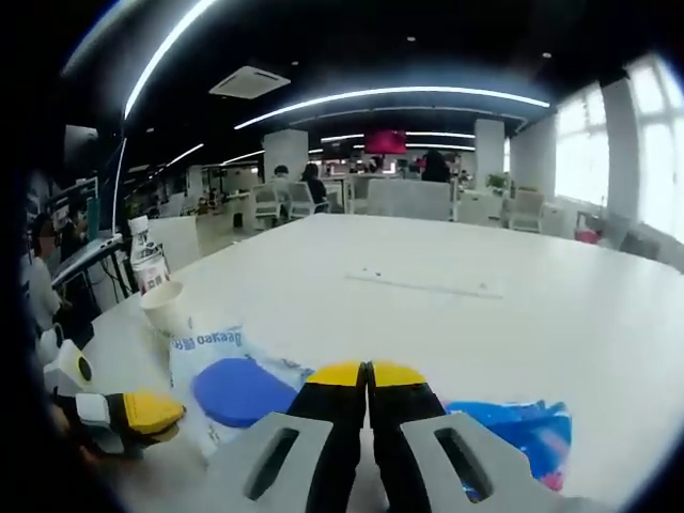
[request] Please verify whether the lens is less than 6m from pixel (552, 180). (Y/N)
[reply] Y
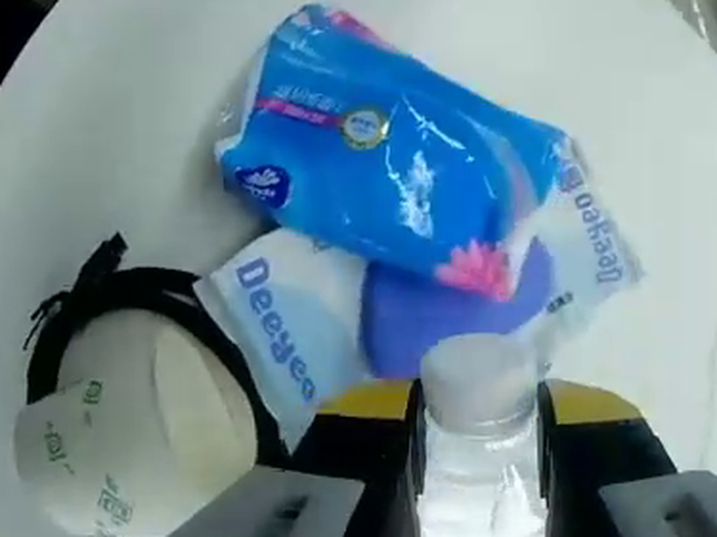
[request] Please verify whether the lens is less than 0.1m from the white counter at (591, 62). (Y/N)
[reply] N
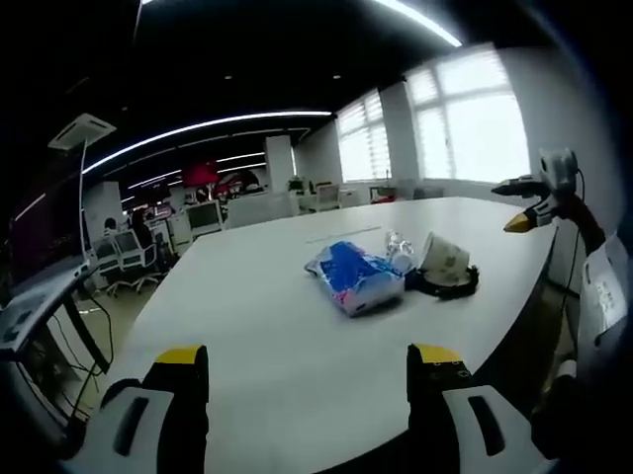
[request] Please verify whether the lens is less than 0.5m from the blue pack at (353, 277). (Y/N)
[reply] Y
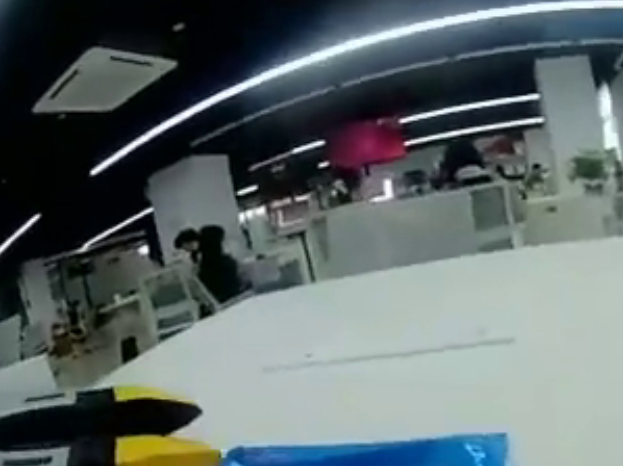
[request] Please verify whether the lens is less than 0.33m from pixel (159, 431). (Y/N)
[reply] Y
